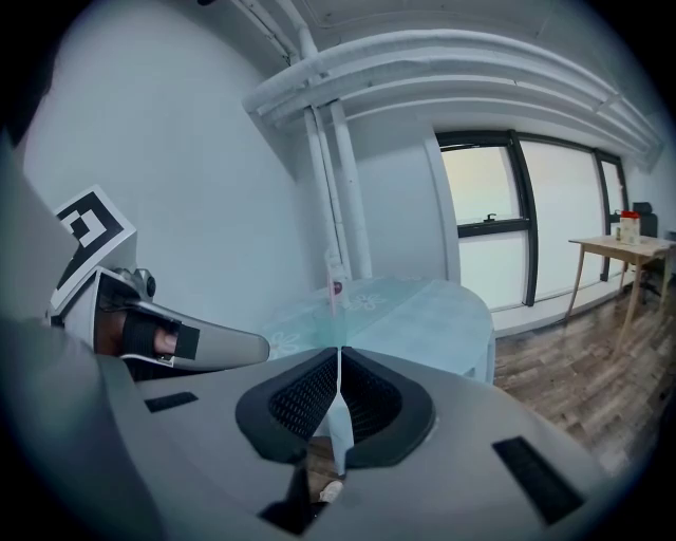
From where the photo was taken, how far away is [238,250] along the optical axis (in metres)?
0.692

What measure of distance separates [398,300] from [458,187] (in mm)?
1279

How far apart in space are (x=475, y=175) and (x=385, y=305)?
4.879 feet

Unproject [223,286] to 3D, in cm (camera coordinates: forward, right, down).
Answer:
(60.6, -50.6, 7.6)

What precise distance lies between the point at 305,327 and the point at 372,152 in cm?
118.7

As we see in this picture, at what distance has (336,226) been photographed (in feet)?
3.209

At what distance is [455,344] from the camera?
0.910 feet

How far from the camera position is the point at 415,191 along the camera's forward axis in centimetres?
96.8

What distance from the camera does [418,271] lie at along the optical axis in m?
1.078

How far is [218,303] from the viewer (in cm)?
57.3

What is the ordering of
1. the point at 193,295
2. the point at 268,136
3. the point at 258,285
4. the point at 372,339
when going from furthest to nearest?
the point at 268,136 > the point at 258,285 > the point at 193,295 > the point at 372,339

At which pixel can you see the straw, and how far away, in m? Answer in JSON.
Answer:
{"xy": [332, 297], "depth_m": 0.390}

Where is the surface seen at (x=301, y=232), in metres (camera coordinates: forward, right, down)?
(1.201, -0.293, -0.283)

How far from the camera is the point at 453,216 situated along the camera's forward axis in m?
0.914

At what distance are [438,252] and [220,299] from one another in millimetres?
1298

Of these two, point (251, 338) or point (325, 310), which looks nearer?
point (251, 338)

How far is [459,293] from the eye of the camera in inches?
19.67

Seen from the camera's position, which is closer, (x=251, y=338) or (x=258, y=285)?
(x=251, y=338)

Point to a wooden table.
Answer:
[622,247]
